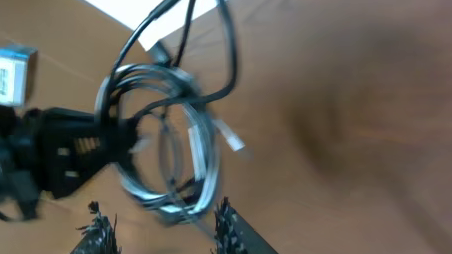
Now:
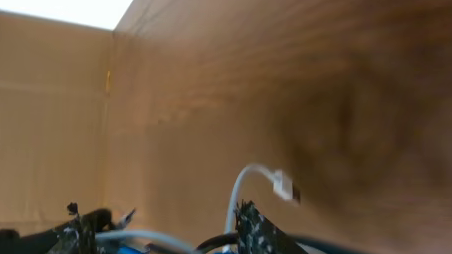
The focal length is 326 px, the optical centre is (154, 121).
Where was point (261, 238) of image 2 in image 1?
on the gripper
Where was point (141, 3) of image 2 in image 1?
[197, 29]
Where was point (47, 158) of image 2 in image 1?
hidden
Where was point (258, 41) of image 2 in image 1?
[323, 96]
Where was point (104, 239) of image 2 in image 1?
moved
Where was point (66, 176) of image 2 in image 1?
hidden
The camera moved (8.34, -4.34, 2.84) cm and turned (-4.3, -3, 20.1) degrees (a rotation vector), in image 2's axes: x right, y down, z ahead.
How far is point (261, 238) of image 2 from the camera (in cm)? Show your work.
Same point in image 1: it moves with the camera, so can't triangulate
Estimated depth ≈ 7.4 cm
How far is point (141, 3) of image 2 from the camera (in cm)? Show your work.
Same point in image 1: (197, 29)
Lens distortion: small
Without the rotation = (197, 29) rotated by (4.3, 3, -20.1) degrees = (176, -11)
Shift in x = 176 − 141 = 35 px
Pixels from centre = 176 − 154 = 22 px
Depth = (focal length × move right − pixels from centre × move ahead) ÷ shift = (326 × 8.34 − 22 × 2.84) ÷ 35 = (2718.84 − 62.48) ÷ 35 = 2656.36 ÷ 35 = 75.9 cm
